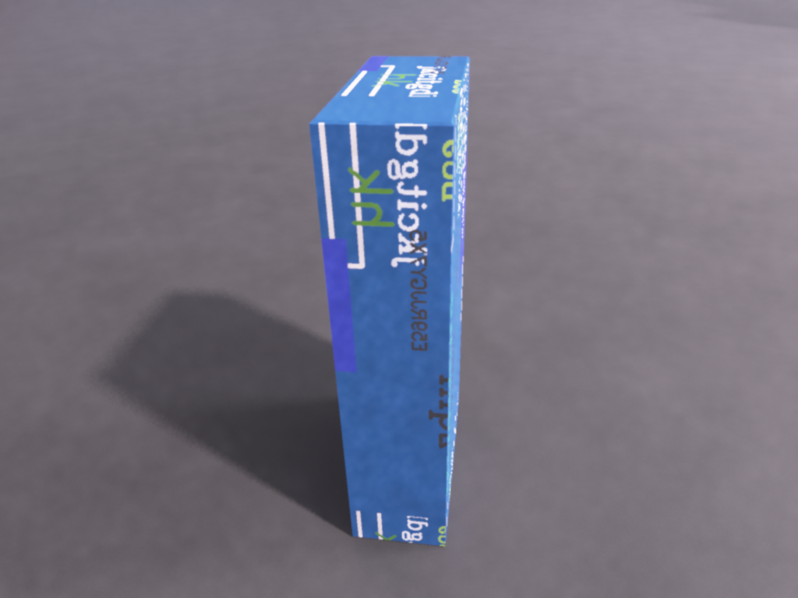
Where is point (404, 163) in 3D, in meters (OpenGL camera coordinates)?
(0.001, 0.037, -0.167)

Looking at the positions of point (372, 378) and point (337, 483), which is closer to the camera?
point (372, 378)

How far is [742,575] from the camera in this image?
0.783 feet

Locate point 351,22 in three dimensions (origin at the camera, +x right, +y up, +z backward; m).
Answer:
(-0.123, 0.710, -1.560)

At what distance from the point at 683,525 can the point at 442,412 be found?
12.8cm

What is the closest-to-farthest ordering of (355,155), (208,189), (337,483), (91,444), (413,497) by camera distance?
(355,155), (413,497), (337,483), (91,444), (208,189)

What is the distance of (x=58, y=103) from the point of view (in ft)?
2.996

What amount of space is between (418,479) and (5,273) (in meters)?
0.395

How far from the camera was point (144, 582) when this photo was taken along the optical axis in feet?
0.797

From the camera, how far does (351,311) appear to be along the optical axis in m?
0.196

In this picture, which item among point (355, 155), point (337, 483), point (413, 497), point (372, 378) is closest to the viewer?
point (355, 155)

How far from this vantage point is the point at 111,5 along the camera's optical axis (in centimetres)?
206.2

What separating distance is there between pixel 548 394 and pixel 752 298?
0.591 ft

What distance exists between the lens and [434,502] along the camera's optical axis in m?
0.239

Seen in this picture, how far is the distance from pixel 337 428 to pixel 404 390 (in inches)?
4.49

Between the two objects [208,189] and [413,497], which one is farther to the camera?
[208,189]

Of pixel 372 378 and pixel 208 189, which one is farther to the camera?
pixel 208 189

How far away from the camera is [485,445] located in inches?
11.83

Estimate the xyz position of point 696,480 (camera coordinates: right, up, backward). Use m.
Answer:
(0.136, -0.083, -0.278)

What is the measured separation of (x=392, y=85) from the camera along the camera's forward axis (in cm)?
19.7

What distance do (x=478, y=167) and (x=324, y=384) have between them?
0.364 meters

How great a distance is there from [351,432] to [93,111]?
83.0 centimetres

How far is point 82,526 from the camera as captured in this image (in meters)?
0.266
